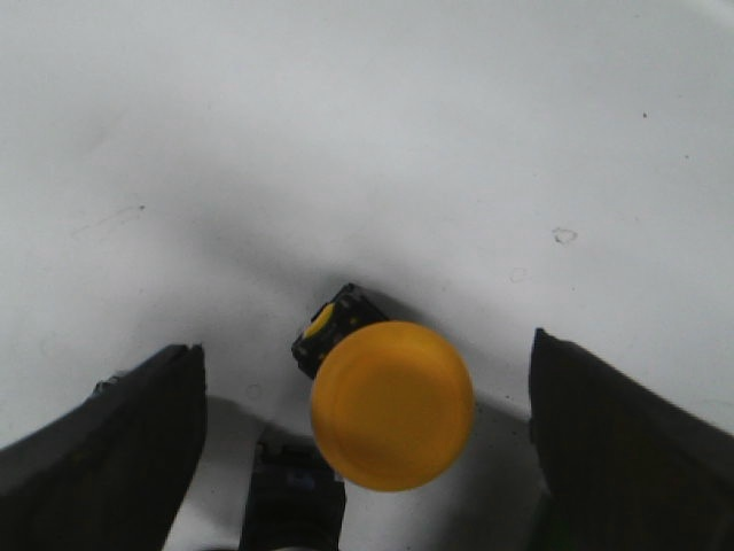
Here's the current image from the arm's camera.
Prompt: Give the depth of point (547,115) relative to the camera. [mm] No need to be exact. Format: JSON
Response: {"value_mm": 213}

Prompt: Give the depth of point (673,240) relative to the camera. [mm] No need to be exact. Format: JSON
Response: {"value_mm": 223}

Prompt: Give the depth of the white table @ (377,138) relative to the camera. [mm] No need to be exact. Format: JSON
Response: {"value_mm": 204}

